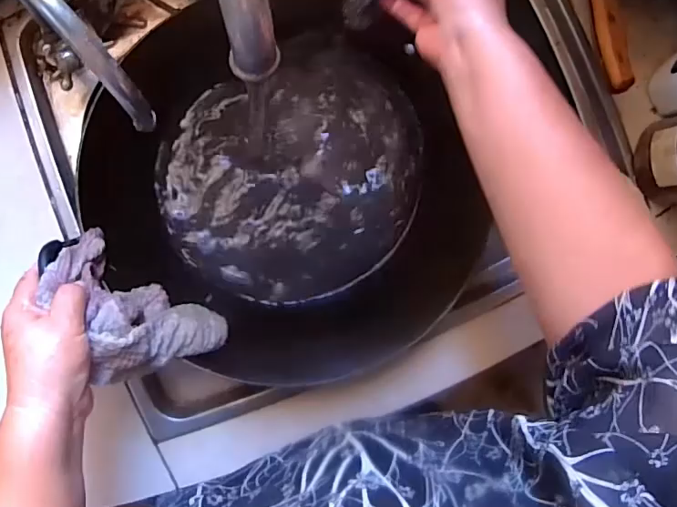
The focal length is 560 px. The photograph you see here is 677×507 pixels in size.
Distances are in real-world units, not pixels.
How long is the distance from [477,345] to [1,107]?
1.579 feet

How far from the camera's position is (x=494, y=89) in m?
0.336

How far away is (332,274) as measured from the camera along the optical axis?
53.2 cm

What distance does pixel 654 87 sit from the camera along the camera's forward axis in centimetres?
50.4

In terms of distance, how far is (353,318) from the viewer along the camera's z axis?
1.731 feet

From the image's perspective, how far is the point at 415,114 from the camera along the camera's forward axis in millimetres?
527

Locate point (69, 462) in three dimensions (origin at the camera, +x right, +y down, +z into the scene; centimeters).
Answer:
(-16.7, 14.0, 31.5)

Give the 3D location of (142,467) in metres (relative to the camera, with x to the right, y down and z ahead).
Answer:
(-0.176, 0.206, 0.477)

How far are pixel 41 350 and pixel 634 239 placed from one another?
1.176 feet

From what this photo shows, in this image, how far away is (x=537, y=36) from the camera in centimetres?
51.6

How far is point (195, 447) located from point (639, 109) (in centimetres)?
54.6

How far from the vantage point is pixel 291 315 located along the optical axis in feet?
1.730

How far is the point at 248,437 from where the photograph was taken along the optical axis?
1.576ft

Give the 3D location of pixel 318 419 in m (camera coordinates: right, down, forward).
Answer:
(-0.015, 0.148, 0.485)

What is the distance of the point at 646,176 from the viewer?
49.7cm

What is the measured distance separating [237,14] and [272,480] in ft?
0.884
